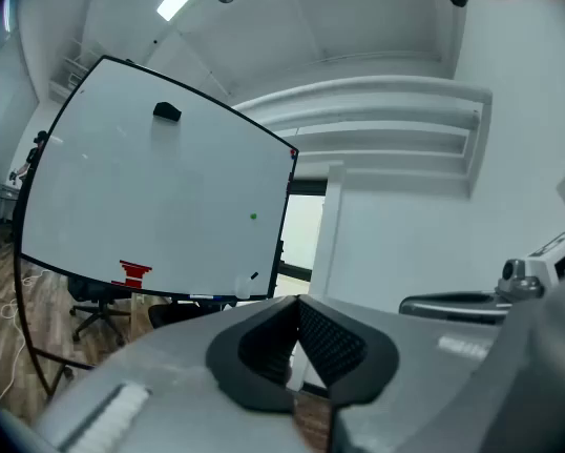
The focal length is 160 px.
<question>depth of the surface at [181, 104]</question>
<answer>536 mm</answer>
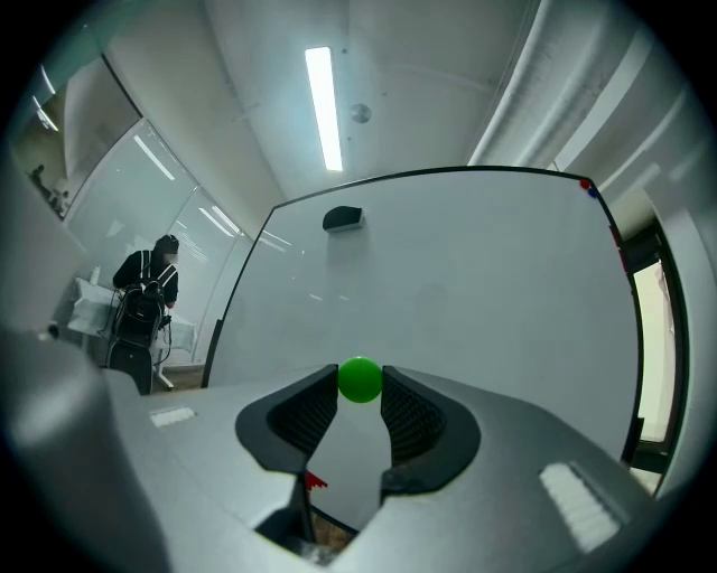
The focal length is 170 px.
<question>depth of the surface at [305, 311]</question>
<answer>406 mm</answer>
